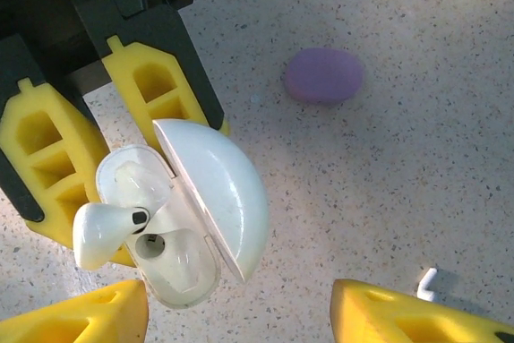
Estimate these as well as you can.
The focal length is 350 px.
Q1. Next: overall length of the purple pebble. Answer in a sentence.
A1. The estimated length of the purple pebble is 61 millimetres.

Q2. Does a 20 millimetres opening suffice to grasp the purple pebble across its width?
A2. no

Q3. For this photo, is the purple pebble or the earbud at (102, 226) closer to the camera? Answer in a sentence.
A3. Of the purple pebble and the earbud at (102, 226), the camera is closer to the earbud.

